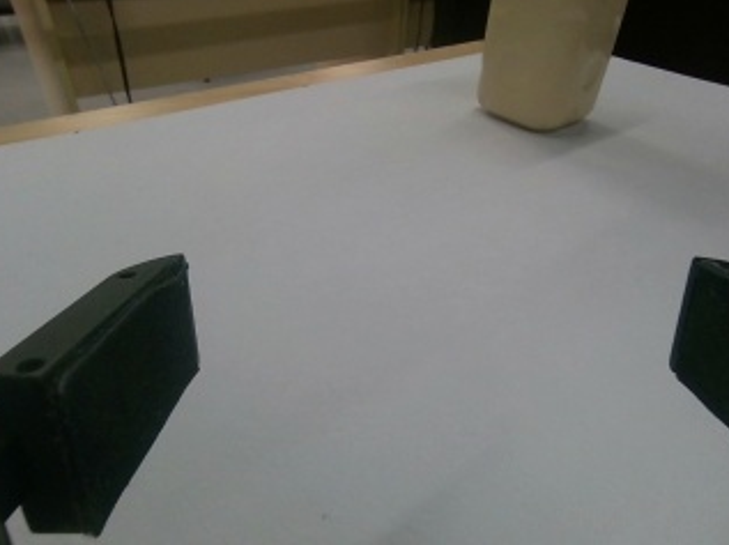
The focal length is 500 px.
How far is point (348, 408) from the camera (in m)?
0.19
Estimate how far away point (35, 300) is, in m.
0.22
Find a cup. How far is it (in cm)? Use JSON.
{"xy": [543, 56], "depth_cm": 37.4}
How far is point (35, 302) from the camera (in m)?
0.22
